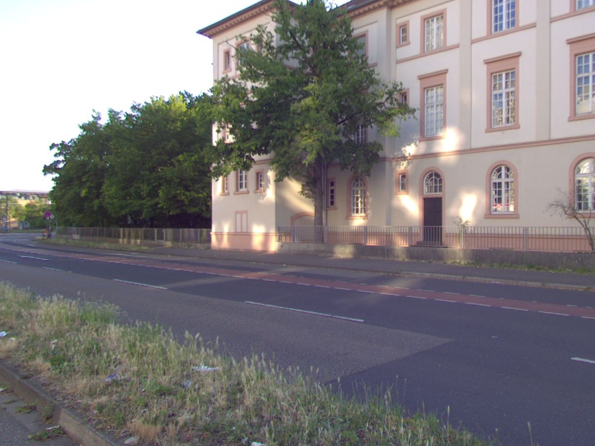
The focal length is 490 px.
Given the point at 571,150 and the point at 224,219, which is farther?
the point at 224,219

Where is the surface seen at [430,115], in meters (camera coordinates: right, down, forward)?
(6.61, -5.17, 23.73)

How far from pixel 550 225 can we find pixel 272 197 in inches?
522

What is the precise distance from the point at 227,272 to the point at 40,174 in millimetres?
36789

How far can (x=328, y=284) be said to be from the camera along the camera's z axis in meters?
13.2

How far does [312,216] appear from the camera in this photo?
27.1 meters

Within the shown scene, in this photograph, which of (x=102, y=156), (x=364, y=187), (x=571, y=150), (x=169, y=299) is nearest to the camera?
(x=169, y=299)

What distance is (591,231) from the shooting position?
15.8 metres

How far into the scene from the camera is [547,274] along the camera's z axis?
46.9 ft

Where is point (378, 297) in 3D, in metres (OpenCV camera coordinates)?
(1.76, 1.55, 10.46)

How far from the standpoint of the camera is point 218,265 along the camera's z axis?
830 inches

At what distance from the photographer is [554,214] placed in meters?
19.0

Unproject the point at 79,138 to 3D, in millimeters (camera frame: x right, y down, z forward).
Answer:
(-17038, -6475, 39994)

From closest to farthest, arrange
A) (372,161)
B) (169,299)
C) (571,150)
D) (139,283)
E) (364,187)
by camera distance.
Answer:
(169,299) → (139,283) → (571,150) → (372,161) → (364,187)

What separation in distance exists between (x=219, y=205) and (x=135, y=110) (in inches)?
495

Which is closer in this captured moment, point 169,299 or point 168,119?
point 169,299

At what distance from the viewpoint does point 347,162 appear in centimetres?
2246

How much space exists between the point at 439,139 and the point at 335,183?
6606 millimetres

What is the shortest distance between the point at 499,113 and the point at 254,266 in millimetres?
15180

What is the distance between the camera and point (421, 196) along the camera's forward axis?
23668 mm

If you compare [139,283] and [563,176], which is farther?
[563,176]

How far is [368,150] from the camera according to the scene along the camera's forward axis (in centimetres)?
2272

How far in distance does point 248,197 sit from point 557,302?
19193 mm
